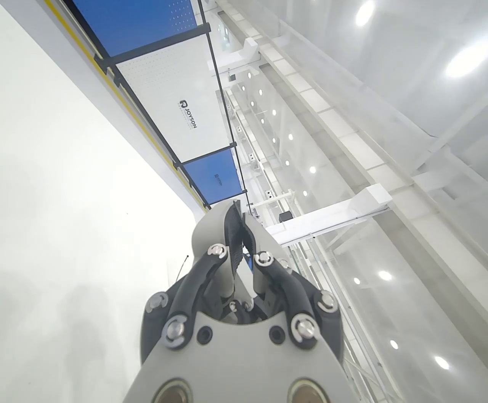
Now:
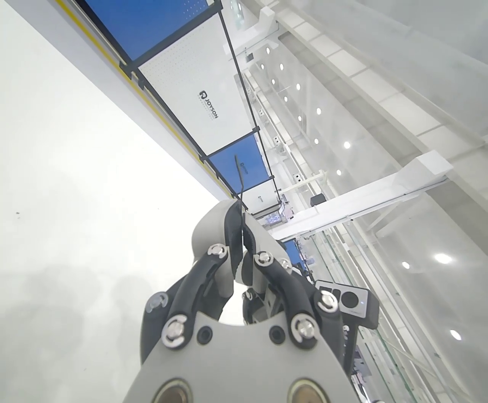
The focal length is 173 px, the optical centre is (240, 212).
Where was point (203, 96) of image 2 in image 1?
[183, 105]
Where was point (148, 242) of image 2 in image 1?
[113, 248]
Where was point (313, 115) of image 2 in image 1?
[285, 139]
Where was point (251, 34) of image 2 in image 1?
[235, 58]
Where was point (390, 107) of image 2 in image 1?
[349, 142]
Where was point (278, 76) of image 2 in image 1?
[257, 99]
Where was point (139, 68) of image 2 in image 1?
[117, 65]
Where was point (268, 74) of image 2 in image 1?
[248, 96]
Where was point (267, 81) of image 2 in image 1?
[246, 102]
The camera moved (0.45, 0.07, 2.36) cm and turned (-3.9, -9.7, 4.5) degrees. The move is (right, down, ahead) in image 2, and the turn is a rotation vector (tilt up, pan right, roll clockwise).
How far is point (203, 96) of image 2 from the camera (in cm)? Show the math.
Match in image 1: (183, 105)
Lens distortion: small
Corrected for the turn = (183, 105) rotated by (3.9, 9.7, -4.5) degrees = (204, 97)
Disparity in x = 204 - 203 = 1 px, too small to triangulate
Depth ≈ 192.1 cm
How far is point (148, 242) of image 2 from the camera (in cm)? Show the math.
Match in image 1: (113, 248)
Lens distortion: small
Corrected for the turn = (113, 248) rotated by (3.9, 9.7, -4.5) degrees = (157, 241)
Disparity in x = 157 - 148 = 9 px, too small to triangulate
Depth ≈ 30.0 cm
